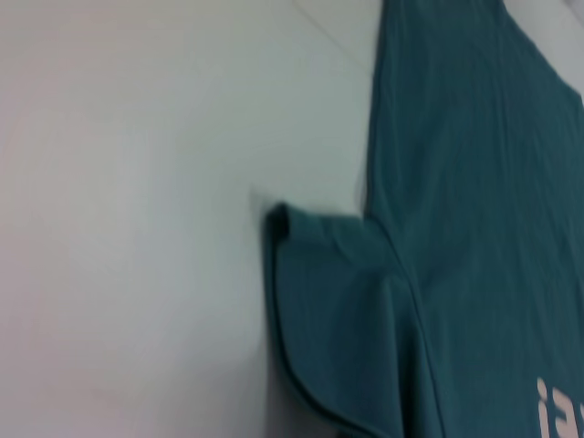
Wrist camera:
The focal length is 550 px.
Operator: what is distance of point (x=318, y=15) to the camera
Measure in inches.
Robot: approximately 14.4 in
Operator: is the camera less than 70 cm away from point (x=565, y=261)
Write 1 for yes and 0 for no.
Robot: 1
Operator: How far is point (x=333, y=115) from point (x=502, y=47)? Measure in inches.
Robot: approximately 13.6 in
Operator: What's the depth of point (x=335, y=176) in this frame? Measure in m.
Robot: approximately 0.314 m
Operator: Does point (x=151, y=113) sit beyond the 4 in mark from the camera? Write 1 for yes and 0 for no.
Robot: 1
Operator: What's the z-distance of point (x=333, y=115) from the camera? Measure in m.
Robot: approximately 0.336 m
